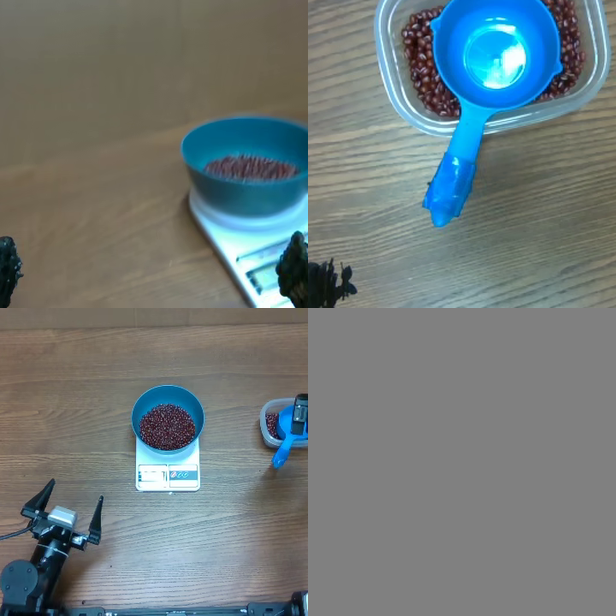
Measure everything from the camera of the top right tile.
1. What distance separates the scoop at (492, 55) from the camera? (Unit: centimetres)
29.7
2. What distance separates point (590, 161) from the camera? (Unit: centimetres)
33.2
3. What distance separates point (359, 150) from the camera? (Unit: centimetres)
34.3
4. What distance separates point (552, 216) from the camera? (Unit: centimetres)
33.8
5. What distance separates point (488, 194) from the camera? (Unit: centimetres)
34.0
6. What distance separates point (570, 87) from the camera? (Unit: centimetres)
26.4
7. Depth of point (357, 212) from the viewer? (Unit: centimetres)
34.9
